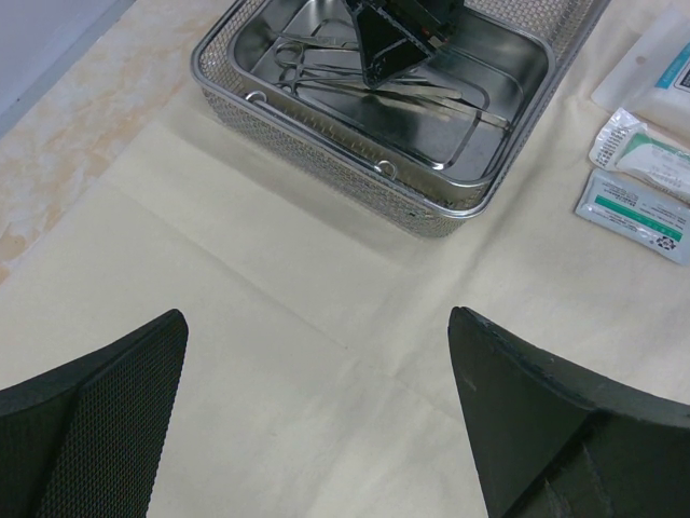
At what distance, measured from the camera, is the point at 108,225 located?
376 mm

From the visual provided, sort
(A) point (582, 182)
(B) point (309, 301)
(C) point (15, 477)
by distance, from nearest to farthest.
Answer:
(C) point (15, 477), (B) point (309, 301), (A) point (582, 182)

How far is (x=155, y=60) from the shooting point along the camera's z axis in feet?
1.404

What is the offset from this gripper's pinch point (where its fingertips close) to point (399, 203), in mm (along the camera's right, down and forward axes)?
(47, -59, 186)

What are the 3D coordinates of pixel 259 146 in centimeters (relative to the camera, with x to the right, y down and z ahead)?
(-7.5, -9.7, 39.8)

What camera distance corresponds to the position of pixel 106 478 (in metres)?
0.090

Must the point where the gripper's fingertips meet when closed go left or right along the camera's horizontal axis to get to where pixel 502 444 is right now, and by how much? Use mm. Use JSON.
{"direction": "right", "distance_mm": 45}

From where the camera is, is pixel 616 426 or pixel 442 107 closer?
pixel 616 426

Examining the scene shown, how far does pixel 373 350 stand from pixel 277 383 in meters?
0.076

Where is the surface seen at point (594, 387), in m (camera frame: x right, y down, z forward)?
(0.044, 0.023, 0.085)

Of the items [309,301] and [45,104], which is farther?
[45,104]

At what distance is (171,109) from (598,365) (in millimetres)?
411

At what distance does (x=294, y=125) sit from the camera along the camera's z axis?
1.095 ft

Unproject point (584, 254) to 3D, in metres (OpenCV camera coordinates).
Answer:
(0.192, -0.004, 0.385)

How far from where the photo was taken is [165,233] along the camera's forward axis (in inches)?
14.79

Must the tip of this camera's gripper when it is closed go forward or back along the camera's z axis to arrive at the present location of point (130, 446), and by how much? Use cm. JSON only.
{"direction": "back", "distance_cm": 4.7}

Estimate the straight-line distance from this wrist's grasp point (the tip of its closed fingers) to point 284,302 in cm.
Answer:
21.8

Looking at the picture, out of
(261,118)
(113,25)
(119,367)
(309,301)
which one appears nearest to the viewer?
(119,367)

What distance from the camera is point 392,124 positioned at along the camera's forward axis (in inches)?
16.16

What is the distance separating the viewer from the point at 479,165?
401mm

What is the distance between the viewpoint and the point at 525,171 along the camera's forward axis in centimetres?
40.5

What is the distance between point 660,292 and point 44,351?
482 mm

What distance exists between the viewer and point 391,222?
15.20 inches

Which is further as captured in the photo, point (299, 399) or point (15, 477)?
point (299, 399)

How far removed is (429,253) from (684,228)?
20.8 centimetres

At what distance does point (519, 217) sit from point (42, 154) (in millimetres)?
415

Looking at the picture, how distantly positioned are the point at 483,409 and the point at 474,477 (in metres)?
0.247
